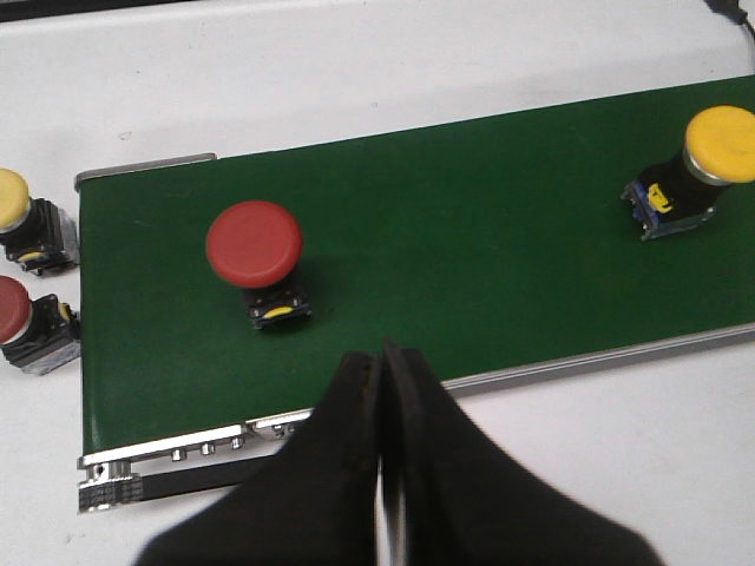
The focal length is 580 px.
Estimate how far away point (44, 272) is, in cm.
37.6
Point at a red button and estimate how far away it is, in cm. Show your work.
Pixel: (255, 236)
Edges: (207, 244), (301, 244)
Apparent size = 301 - 207 = 94 px
Real size ~ 4.1 cm
Distance from the camera = focal length * real size / apparent size = 580 * 4.1 / 94 = 25.3 cm
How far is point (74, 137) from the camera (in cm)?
41.4
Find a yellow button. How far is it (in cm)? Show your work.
Pixel: (720, 140)
Edges: (720, 106), (720, 177)
Apparent size = 177 - 106 = 71 px
Real size ~ 3.4 cm
Distance from the camera = focal length * real size / apparent size = 580 * 3.4 / 71 = 27.8 cm
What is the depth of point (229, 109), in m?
0.42
